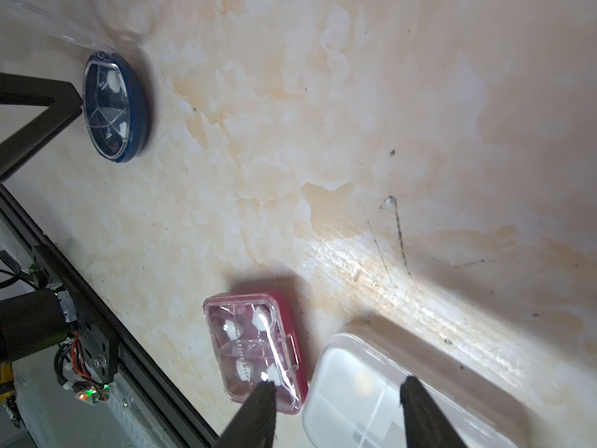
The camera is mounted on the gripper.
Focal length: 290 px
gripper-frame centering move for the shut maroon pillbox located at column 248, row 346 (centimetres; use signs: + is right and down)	[-6, 5]
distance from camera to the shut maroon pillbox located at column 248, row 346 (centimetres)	17
